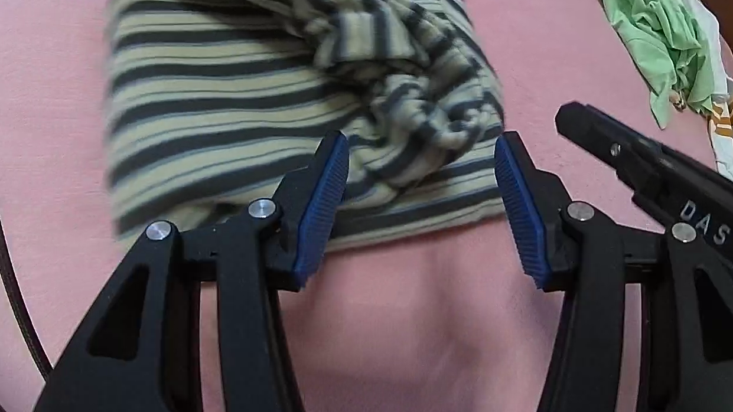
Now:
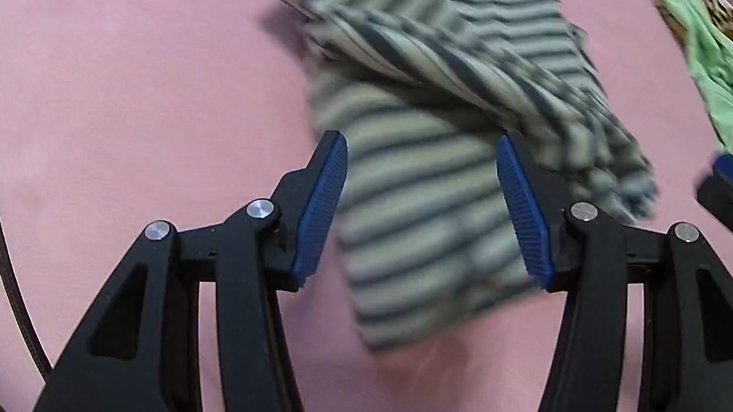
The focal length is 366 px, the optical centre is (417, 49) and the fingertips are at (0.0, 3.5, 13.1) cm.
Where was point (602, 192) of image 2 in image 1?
[395, 97]
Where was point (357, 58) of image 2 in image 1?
out of view
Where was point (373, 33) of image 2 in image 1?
out of view
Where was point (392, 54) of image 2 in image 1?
out of view
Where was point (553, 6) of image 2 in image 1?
out of view
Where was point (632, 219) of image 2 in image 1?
[452, 135]
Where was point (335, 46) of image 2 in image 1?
out of view
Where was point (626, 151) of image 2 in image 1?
[445, 52]
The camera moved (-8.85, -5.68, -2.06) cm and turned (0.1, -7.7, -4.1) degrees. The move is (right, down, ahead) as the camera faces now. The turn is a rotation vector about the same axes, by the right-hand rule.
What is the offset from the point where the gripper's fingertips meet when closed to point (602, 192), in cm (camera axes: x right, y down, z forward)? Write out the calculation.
In image 1: (395, 97)
Lens distortion: too large to triangulate
Depth by eye ≈ 16.6 cm
Right of the camera ≈ 9.8 cm
Down from the camera ≈ 7.6 cm
Offset = (right, down, depth) - fingertips = (9.8, 7.6, 16.6) - (0.0, 3.5, 13.1) = (9.8, 4.1, 3.5) cm
Is that point where the fingertips would close? no
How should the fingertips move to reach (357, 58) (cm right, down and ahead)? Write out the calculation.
In image 1: out of view, so can't triangulate
Depth by eye ≈ 17.2 cm
Right of the camera = (x - centre x) · depth / focal length = (357 - 417) · 17.2 / 366 = -2.8 cm
Down from the camera = (y - centre y) · depth / focal length = (58 - 49) · 17.2 / 366 = 0.4 cm
Offset = (right, down, depth) - fingertips = (-2.8, 0.4, 17.2) - (0.0, 3.5, 13.1) = (-2.8, -3.1, 4.1) cm
Is that point where the fingertips would close? no
